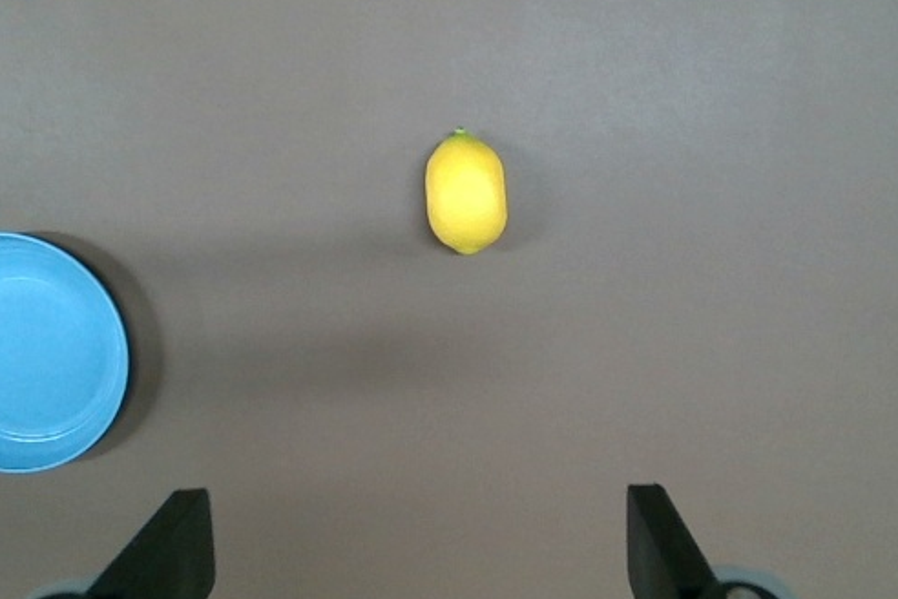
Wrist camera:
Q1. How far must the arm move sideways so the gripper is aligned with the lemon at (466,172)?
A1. Right by 0.5 in

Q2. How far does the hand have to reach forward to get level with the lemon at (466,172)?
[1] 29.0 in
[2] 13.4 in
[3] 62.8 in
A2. [2] 13.4 in

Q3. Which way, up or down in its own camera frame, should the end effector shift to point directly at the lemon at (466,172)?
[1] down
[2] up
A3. [2] up

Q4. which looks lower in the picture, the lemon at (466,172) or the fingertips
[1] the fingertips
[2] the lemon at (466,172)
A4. [1] the fingertips

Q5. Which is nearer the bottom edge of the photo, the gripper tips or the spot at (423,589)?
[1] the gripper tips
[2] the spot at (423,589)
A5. [2] the spot at (423,589)

